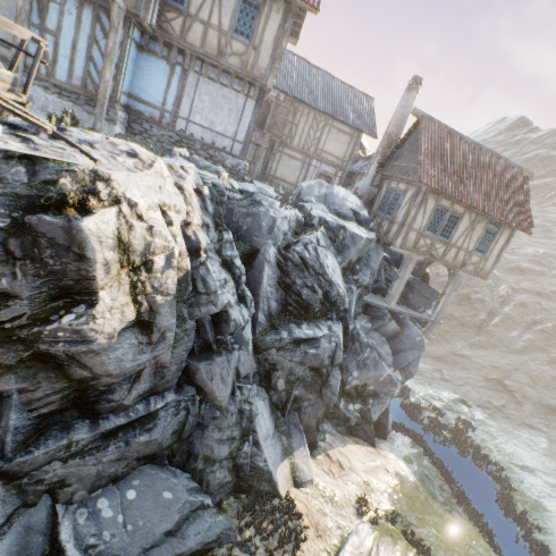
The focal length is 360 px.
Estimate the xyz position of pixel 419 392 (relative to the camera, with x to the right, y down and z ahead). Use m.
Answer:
(10.71, 8.65, 26.09)

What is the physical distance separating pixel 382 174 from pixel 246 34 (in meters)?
9.28

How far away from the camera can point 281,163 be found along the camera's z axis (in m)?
26.9

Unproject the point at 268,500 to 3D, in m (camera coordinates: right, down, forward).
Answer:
(-0.26, 6.32, 9.82)

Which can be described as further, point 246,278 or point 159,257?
point 246,278

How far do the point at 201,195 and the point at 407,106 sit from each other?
50.8 ft

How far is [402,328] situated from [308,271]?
30.6 ft

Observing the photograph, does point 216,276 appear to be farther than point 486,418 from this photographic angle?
No

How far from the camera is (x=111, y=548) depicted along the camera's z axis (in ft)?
23.3

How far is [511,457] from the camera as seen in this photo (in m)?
20.7

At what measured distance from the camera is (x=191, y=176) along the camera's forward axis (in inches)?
351

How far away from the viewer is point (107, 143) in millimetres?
6458

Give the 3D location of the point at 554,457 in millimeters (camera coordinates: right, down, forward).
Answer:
(17885, 11631, 21336)

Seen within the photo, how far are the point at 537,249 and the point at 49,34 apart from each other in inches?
2597

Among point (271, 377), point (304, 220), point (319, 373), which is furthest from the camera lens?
point (304, 220)

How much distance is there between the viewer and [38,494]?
631 centimetres

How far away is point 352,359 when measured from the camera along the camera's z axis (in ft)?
47.9

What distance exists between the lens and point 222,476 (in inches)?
353

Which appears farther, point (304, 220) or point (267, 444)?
point (304, 220)

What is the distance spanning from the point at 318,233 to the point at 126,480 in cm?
924

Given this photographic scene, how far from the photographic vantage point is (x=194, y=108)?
1591 cm

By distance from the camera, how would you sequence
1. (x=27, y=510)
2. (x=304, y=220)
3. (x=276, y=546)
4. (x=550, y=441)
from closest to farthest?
(x=27, y=510) → (x=276, y=546) → (x=304, y=220) → (x=550, y=441)

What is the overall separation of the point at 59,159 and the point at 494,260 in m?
19.9
